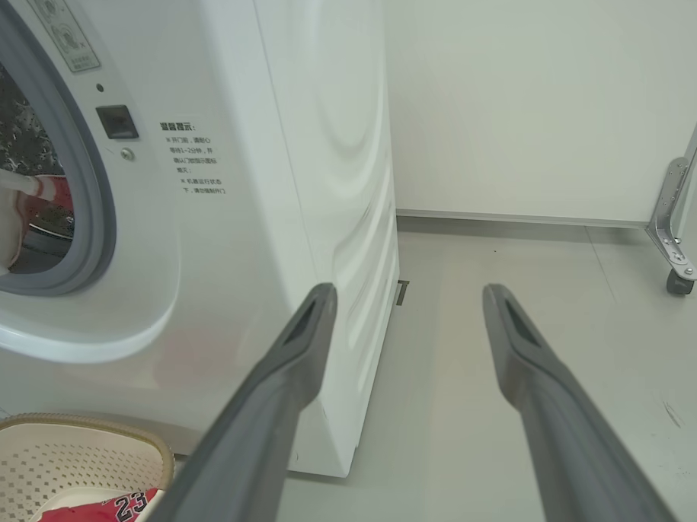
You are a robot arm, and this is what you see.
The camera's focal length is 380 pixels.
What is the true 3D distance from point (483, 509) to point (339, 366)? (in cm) 27.1 centimetres
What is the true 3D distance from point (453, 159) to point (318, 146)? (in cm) 56.9 centimetres
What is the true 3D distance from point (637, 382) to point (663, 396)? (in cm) 4.0 centimetres
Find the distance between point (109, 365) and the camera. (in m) 0.423 metres
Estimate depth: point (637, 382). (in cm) 55.2 centimetres
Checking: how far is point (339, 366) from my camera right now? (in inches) 17.0 inches
